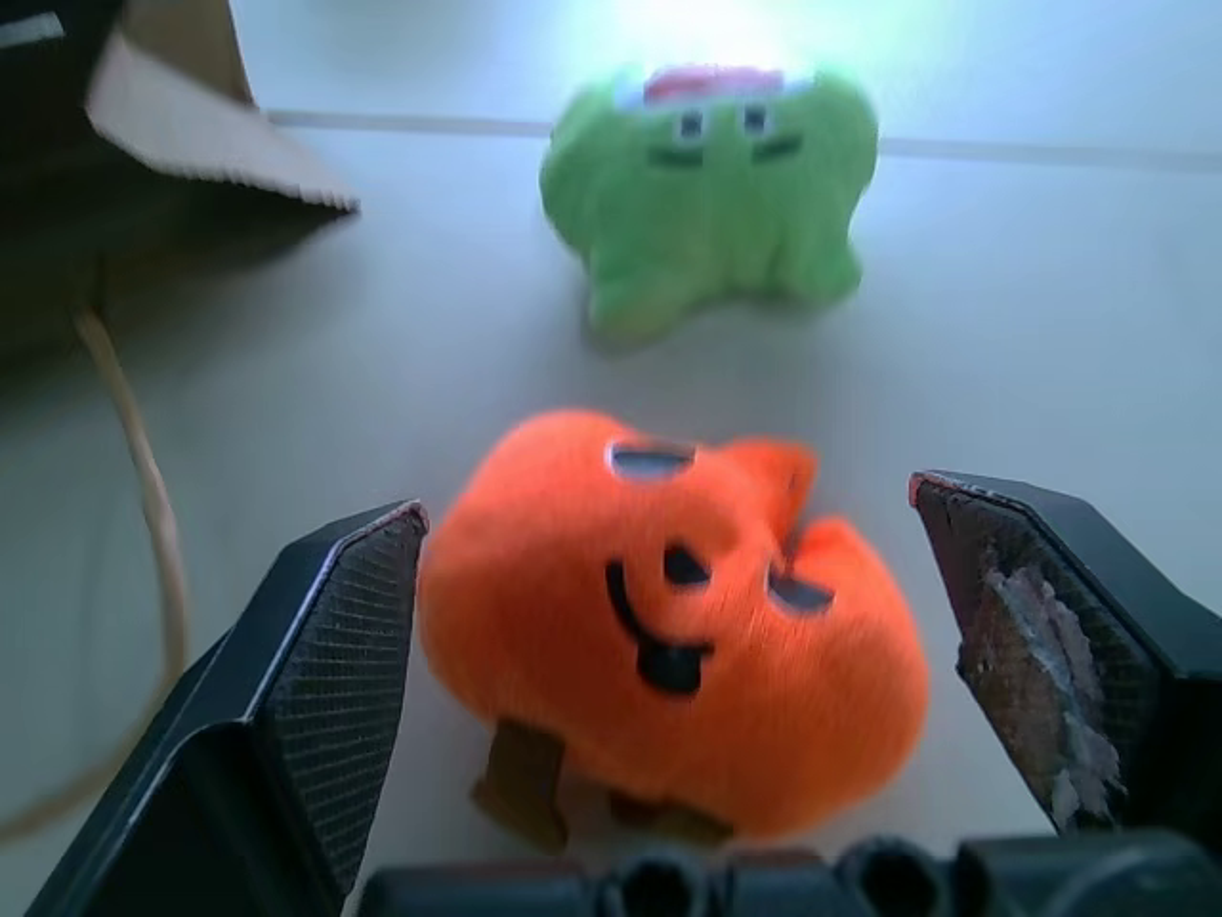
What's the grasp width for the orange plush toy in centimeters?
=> 8.2 cm
